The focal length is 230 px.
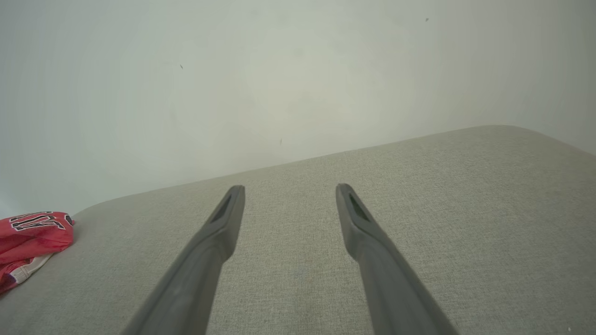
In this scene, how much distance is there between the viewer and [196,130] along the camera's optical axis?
62.5cm

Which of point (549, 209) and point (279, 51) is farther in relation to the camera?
point (279, 51)

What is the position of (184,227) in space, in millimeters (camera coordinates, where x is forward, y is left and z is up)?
(344, 175, -64)

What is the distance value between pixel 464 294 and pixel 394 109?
480 millimetres

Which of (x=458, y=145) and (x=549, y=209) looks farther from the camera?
(x=458, y=145)

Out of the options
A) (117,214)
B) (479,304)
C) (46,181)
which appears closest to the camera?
(479,304)

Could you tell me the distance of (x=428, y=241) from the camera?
22.2 centimetres

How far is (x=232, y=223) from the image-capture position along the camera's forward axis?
0.091 meters

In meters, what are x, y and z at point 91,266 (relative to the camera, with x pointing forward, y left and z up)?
(0.318, 0.301, -0.118)

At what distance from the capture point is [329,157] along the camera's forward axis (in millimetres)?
460

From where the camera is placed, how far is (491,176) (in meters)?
0.280

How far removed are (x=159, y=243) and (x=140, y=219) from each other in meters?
0.121

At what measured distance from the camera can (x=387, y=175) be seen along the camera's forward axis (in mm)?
334

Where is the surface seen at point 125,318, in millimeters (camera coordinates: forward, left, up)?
(232, 184, -141)

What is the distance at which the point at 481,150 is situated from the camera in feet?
1.122

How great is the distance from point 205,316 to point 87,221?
0.605 meters

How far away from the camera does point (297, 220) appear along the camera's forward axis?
29.2 centimetres

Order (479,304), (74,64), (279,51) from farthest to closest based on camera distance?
(74,64) > (279,51) > (479,304)

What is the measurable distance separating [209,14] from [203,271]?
61.6cm

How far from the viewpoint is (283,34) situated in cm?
50.3

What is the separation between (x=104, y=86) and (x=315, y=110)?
0.567 meters

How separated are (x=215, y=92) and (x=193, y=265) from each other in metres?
0.597
